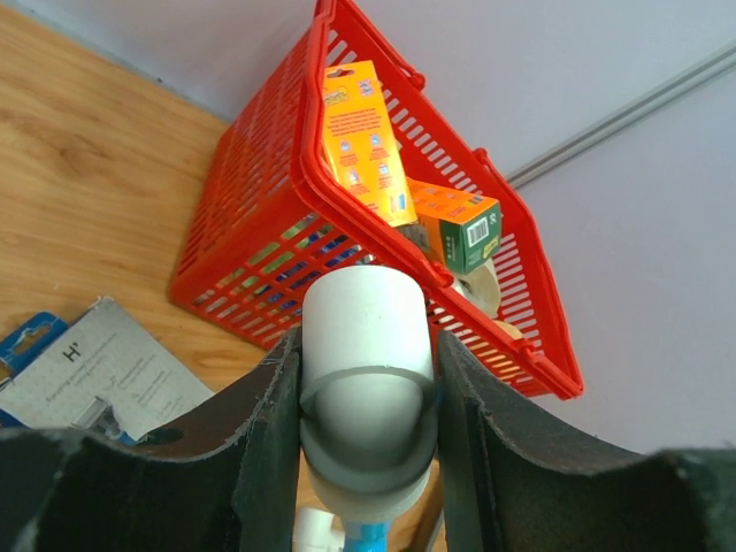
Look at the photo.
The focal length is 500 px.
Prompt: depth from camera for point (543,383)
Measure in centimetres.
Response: 53.7 cm

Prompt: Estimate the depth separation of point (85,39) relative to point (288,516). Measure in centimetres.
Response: 45.0 cm

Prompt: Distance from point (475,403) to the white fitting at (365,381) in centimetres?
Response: 3.2 cm

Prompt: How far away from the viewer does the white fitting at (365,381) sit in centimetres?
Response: 11.5 cm

